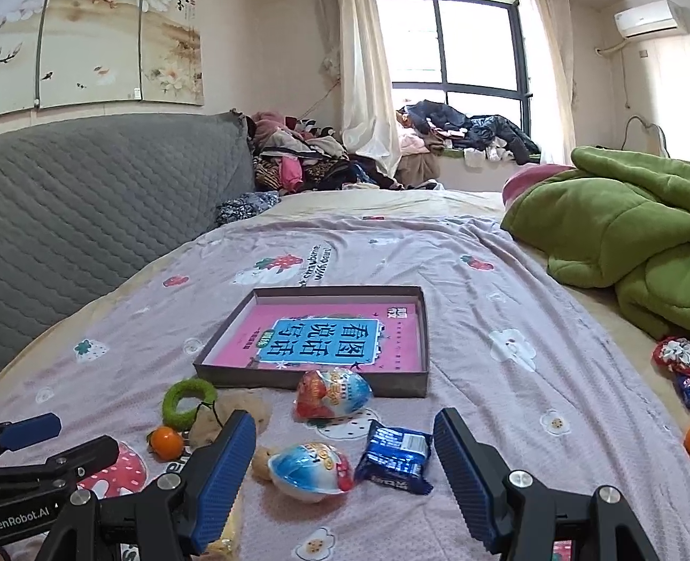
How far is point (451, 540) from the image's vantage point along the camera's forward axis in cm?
18.0

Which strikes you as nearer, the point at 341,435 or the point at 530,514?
the point at 530,514

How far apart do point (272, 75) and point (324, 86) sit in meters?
0.511

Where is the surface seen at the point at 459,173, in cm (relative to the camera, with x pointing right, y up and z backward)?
(100.6, 97.8, -270.0)

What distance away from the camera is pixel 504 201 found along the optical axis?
0.917 meters

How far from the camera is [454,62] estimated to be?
282.8 centimetres

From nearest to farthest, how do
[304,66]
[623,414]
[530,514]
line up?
[530,514], [623,414], [304,66]

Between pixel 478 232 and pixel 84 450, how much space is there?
0.895m

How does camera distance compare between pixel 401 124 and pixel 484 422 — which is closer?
pixel 484 422

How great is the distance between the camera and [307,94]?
8.335 ft

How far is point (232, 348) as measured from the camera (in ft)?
1.527

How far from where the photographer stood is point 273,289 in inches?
23.09

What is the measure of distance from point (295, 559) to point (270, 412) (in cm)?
16.4

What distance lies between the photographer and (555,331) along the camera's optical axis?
0.419m

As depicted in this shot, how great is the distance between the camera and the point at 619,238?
0.459 meters

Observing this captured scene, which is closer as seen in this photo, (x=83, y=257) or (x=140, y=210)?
(x=83, y=257)

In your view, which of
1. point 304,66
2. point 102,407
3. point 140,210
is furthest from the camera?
point 304,66

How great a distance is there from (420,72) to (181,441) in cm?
370.5

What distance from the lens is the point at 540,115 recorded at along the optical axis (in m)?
2.514

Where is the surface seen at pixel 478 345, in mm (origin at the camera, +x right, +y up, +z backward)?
(186, -85, -422)

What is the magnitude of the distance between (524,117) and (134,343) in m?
3.827

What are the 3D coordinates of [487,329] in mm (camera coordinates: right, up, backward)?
(212, -67, -453)

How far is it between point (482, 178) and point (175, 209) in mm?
2503
